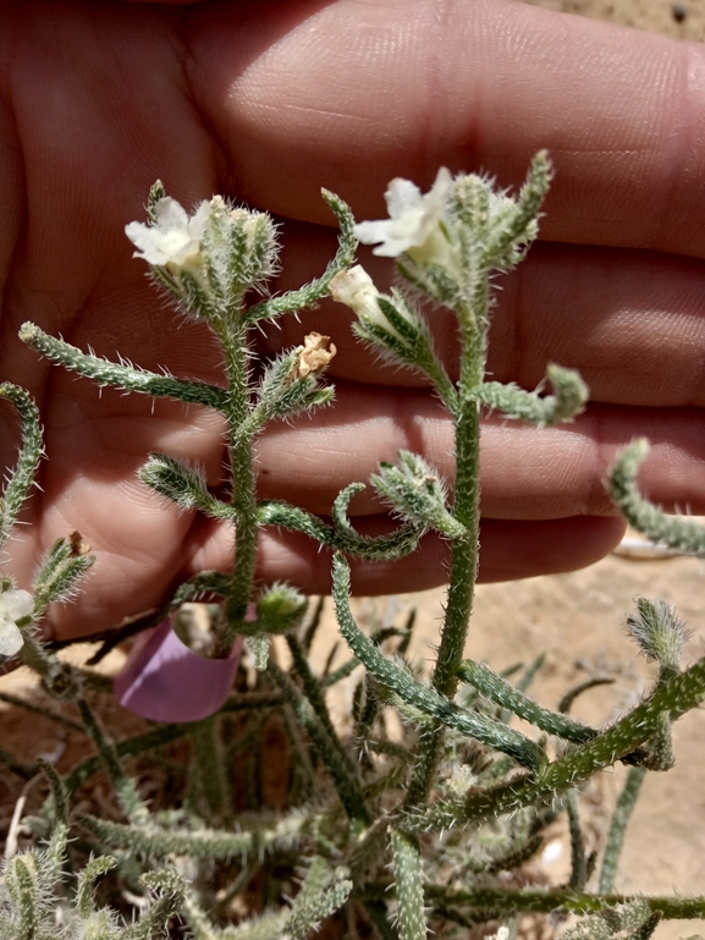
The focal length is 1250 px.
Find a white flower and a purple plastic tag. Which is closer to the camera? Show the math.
White flower: at (411, 221), depth ≈ 11.8 cm
Purple plastic tag: at (174, 679), depth ≈ 16.1 cm
Comparison: 11.8 < 16.1
Closer: white flower
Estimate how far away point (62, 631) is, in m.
0.172
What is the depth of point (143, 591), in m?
0.172
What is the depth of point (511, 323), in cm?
16.2
